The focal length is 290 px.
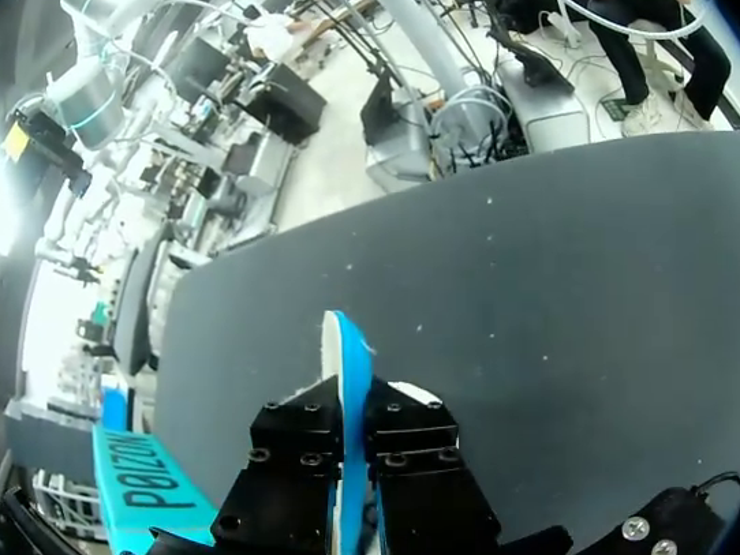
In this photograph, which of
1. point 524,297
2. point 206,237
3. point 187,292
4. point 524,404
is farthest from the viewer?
point 206,237

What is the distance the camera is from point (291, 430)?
7.2 cm

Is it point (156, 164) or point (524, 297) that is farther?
point (156, 164)

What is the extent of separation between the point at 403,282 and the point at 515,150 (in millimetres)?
902

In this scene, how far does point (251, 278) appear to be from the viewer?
34.6 cm

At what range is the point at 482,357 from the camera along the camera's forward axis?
0.159 m

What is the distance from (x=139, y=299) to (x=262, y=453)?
4.146 feet

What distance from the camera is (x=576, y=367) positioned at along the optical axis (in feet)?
0.405

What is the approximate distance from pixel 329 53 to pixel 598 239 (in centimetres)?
347.4

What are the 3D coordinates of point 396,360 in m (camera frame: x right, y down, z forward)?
(0.019, 0.057, 0.193)

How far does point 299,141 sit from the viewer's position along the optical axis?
1.957m

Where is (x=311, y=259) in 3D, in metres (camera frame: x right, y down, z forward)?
(-0.057, -0.018, 0.283)

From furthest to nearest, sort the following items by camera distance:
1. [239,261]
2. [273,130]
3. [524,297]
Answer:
[273,130], [239,261], [524,297]

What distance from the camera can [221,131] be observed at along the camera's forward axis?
10.323ft

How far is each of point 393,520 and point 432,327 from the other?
0.472 feet

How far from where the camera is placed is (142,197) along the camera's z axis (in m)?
2.507

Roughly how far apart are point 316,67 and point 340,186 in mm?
1973

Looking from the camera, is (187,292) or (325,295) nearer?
(325,295)

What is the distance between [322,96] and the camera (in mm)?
2126

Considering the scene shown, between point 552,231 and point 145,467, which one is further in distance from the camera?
point 145,467

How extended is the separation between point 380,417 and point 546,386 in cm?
10.9

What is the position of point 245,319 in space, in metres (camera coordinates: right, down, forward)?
(-0.151, 0.052, 0.326)

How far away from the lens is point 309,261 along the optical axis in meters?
0.285
